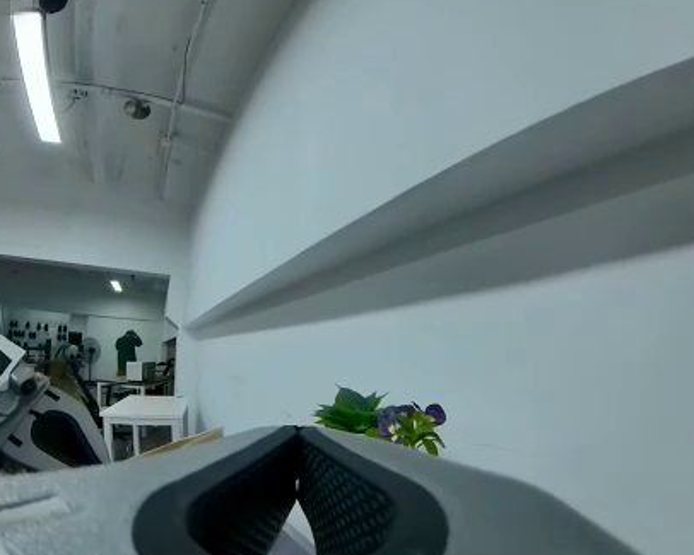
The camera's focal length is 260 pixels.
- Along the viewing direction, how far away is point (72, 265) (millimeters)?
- 1919 mm
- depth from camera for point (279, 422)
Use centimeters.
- 91.0 cm
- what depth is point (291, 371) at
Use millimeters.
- 898 mm
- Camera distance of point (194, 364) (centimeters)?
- 242.8 cm
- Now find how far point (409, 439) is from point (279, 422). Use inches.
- 30.6 in
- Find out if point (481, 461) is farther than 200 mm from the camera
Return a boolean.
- True
